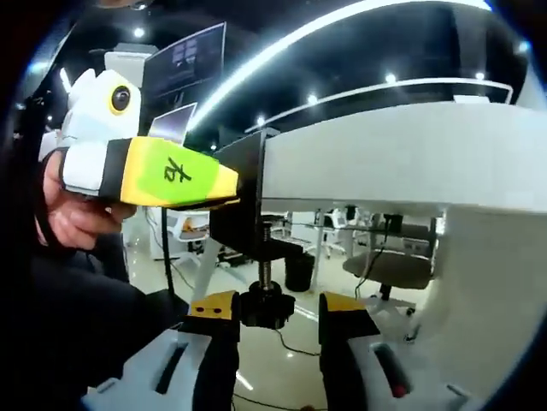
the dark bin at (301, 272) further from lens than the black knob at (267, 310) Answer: yes
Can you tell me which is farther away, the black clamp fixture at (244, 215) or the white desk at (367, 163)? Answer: the black clamp fixture
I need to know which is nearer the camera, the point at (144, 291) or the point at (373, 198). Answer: the point at (373, 198)
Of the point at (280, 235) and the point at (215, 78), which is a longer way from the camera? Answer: the point at (280, 235)
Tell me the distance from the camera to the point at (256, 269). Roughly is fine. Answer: ~73 in
